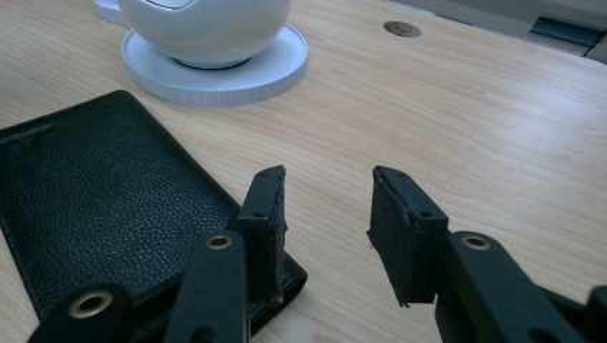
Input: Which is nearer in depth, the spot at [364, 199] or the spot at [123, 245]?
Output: spot at [123, 245]
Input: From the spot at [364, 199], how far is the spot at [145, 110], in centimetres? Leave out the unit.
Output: 15.8
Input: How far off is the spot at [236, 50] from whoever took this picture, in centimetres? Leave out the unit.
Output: 23.5
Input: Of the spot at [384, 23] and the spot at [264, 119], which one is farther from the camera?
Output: spot at [384, 23]
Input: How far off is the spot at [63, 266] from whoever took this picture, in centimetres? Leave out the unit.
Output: 13.4
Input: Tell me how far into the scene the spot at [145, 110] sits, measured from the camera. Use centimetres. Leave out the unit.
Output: 21.0
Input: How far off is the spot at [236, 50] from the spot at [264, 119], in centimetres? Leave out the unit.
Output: 5.5
